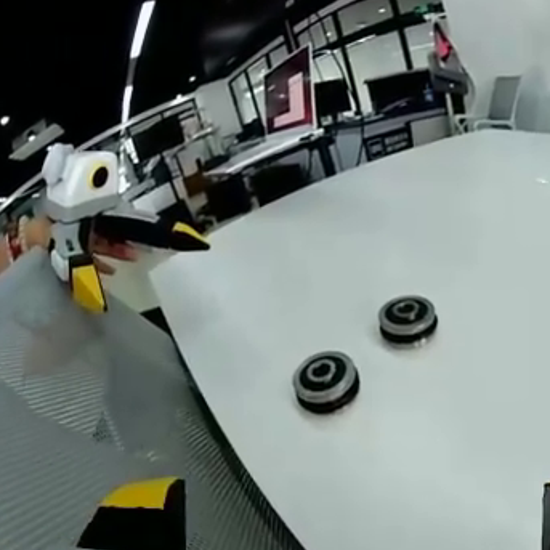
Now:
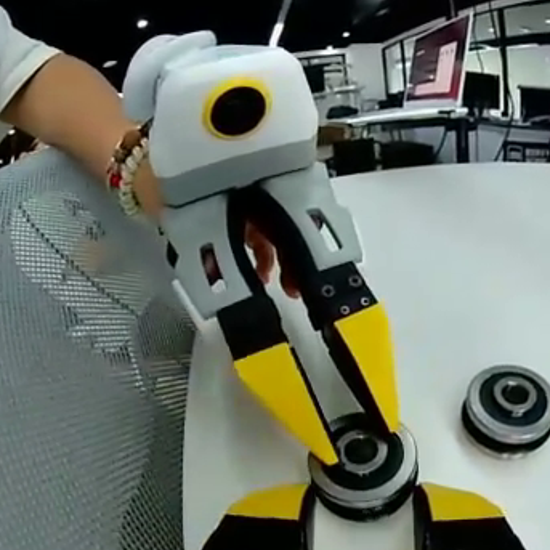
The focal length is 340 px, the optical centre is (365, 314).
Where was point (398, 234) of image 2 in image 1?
[299, 249]
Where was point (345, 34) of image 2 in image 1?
[192, 79]
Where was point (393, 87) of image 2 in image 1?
[247, 117]
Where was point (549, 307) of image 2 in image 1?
[420, 259]
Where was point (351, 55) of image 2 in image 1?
[201, 97]
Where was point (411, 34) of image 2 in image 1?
[253, 61]
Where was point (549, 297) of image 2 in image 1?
[419, 254]
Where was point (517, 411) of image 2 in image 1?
[409, 316]
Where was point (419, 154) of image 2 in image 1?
[288, 176]
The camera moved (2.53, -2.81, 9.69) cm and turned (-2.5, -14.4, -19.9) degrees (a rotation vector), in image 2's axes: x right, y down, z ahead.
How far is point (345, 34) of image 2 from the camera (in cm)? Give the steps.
Same point in image 1: (192, 79)
Lens distortion: too large to triangulate
Estimated depth ≈ 336.0 cm
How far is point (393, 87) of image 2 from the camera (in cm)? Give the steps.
Same point in image 1: (247, 117)
Lens distortion: too large to triangulate
Estimated depth ≈ 391.4 cm
